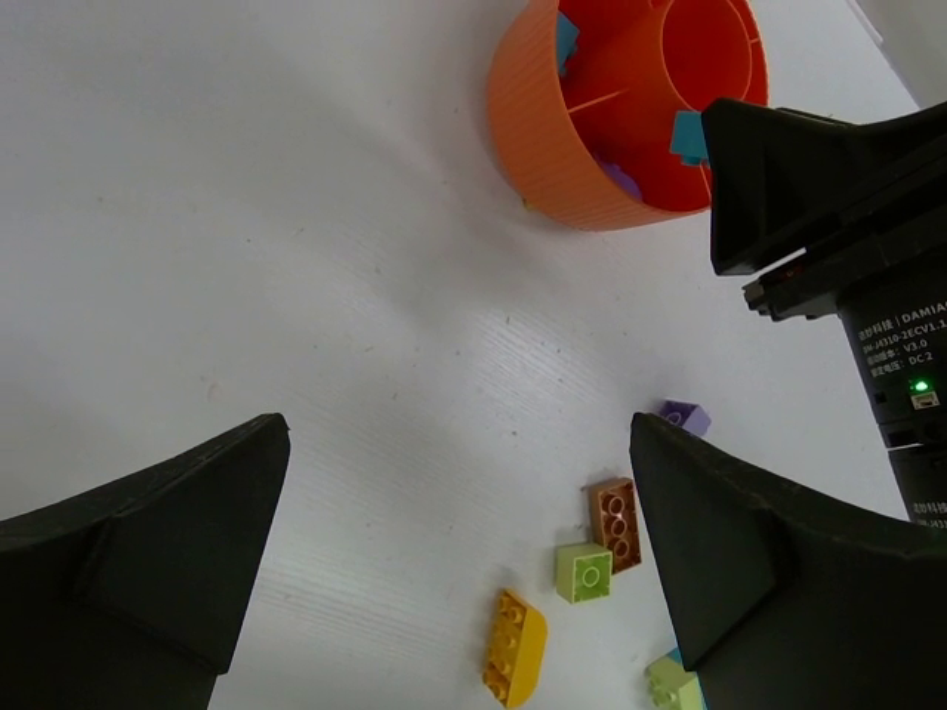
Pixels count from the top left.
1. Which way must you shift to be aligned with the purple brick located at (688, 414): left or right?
right
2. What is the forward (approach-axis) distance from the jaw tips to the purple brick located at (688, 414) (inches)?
5.8in
